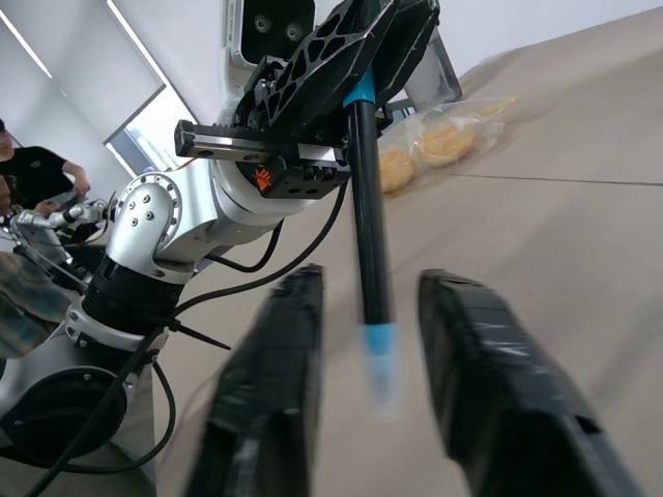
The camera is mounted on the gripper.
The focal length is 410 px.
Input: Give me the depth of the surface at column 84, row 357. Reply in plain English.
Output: About 26.0 cm from the camera.
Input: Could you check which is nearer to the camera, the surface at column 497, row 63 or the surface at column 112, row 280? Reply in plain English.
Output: The surface at column 112, row 280, it seems.
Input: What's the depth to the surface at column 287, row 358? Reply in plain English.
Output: It's roughly 6.3 cm from the lens.
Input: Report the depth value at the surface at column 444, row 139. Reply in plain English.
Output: 45.4 cm or so.
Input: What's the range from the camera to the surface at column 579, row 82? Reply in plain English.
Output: Looks like 44.8 cm.
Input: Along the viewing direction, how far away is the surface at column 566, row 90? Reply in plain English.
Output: I'd say 45.1 cm.
